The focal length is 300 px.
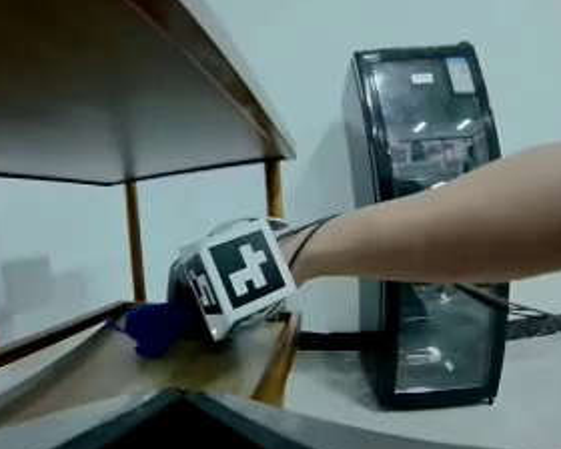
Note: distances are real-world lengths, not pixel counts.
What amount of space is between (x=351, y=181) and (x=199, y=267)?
1.147 meters

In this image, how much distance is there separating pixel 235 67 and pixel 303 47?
1369mm

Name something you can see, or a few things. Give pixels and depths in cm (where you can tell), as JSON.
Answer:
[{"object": "cloth", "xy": [153, 325], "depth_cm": 30.0}, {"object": "black glass-front cabinet", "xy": [435, 111]}]

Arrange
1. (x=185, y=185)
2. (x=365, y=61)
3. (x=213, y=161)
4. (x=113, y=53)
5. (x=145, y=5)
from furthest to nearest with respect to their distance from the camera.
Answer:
(x=185, y=185) → (x=365, y=61) → (x=213, y=161) → (x=113, y=53) → (x=145, y=5)

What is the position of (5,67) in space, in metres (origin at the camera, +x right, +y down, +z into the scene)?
(-0.099, -0.066, 0.078)

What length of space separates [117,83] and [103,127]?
70mm

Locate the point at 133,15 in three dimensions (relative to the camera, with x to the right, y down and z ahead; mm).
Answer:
(-40, -66, 76)

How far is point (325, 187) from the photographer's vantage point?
1.300 metres

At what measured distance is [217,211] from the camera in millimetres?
1181

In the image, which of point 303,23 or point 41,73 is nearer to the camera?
point 41,73

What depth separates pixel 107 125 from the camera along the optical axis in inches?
6.88

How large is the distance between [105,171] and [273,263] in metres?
0.238

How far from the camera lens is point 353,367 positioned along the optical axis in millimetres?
1140

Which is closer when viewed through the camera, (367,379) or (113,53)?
(113,53)

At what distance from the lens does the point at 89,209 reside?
1.704 feet

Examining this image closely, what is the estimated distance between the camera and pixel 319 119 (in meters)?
1.299

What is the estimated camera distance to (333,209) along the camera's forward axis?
1.301 m

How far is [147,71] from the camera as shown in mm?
115
